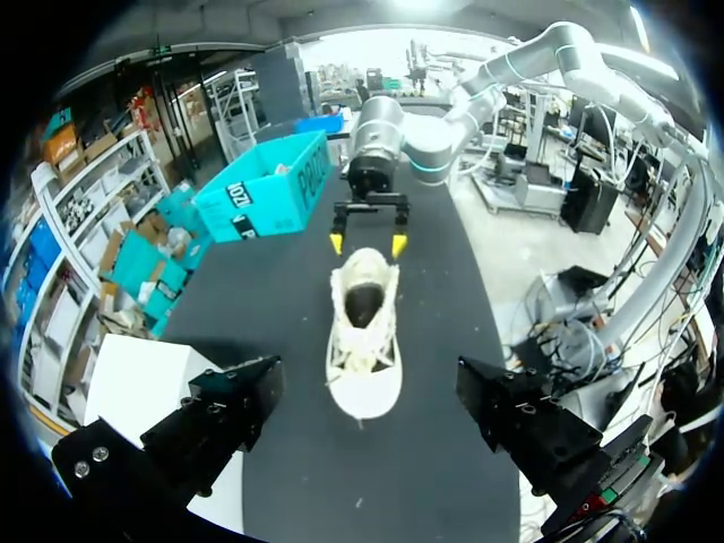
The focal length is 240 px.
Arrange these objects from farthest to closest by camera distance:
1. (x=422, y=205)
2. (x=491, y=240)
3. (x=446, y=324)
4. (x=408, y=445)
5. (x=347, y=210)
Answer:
(x=491, y=240) → (x=422, y=205) → (x=347, y=210) → (x=446, y=324) → (x=408, y=445)

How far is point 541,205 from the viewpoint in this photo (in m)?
1.616

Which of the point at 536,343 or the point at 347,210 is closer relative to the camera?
the point at 347,210

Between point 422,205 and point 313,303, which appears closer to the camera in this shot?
point 313,303

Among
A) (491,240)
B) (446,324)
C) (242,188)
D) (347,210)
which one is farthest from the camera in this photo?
(491,240)

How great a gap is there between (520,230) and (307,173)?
1737mm

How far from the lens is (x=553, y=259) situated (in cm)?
139.0

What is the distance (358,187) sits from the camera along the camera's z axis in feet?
1.245

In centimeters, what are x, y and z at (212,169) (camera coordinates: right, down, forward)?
(-234.3, -163.3, 273.7)

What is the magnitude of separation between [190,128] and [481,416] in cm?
441.5

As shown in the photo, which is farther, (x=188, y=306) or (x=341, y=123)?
(x=341, y=123)

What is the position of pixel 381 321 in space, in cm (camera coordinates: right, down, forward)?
(1.5, 5.1, 27.8)

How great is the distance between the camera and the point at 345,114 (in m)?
1.608

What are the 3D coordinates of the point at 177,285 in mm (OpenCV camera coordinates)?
(-1148, 44, 1093)

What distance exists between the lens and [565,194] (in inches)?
58.89

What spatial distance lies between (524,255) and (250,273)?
5.448ft

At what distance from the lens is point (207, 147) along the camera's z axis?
2.832 metres

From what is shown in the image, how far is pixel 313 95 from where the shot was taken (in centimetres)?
162.1

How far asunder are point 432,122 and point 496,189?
6.136ft

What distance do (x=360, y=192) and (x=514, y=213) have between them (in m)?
1.923

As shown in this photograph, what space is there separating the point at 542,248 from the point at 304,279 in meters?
1.789

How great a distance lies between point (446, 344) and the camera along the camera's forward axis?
1.095 ft

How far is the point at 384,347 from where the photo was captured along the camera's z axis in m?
0.283
